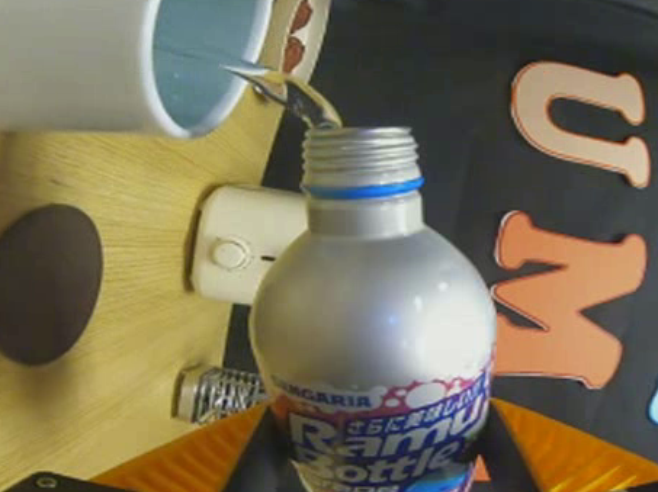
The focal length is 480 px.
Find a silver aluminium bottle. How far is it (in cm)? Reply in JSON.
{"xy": [374, 304], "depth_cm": 10.3}
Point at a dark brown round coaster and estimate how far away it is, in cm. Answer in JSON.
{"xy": [44, 267], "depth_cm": 20.6}
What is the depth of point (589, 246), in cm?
74.3
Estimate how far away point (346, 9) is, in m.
0.75
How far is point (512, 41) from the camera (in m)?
0.75
